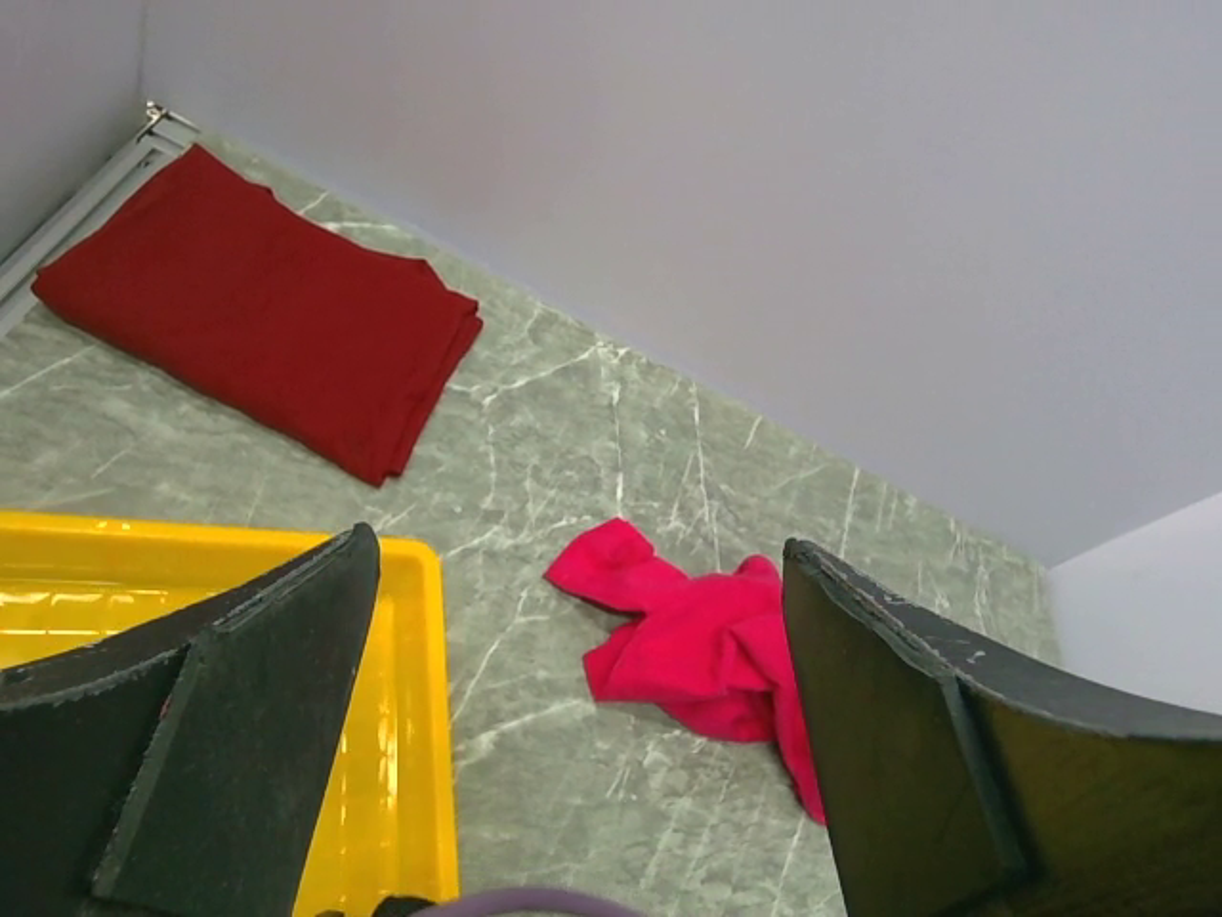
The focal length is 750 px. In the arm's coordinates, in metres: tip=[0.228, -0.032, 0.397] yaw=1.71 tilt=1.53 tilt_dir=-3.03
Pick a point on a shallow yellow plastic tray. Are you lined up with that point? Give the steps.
Shallow yellow plastic tray: at (83, 581)
Going straight down, the gripper lands at: (249, 843)
Error right in the picture ≈ -0.128 m
Error up in the picture ≈ 0.122 m
Picture right, in the arm's axes = (cos(yaw), sin(yaw)) = (cos(1.71), sin(1.71)) = (-0.139, 0.990)
Picture up, in the arm's axes = (-sin(yaw), cos(yaw)) = (-0.990, -0.139)
Move = error right × picture right + error up × picture up = -0.128 × (-0.139, 0.990) + 0.122 × (-0.990, -0.139) = (-0.103, -0.144) m
Target = tip + move = (0.228, -0.032) + (-0.103, -0.144) = (0.125, -0.176) m
Distance to move = √((-0.103)² + (-0.144)²) = 0.177 m
Lined up (within 0.02 m)? 0.177 ≥ 0.02, so no
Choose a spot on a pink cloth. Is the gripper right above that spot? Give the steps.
Pink cloth: at (701, 650)
Going straight down, the gripper lands at: (249, 843)
Error right in the picture ≈ 0.277 m
Error up in the picture ≈ 0.153 m
Picture right, in the arm's axes = (cos(yaw), sin(yaw)) = (cos(1.71), sin(1.71)) = (-0.139, 0.990)
Picture up, in the arm's axes = (-sin(yaw), cos(yaw)) = (-0.990, -0.139)
Move = error right × picture right + error up × picture up = 0.277 × (-0.139, 0.990) + 0.153 × (-0.990, -0.139) = (-0.190, 0.253) m
Target = tip + move = (0.228, -0.032) + (-0.190, 0.253) = (0.038, 0.221) m
Distance to move = √((-0.190)² + 0.253²) = 0.316 m
Lined up (within 0.02 m)? 0.316 ≥ 0.02, so no
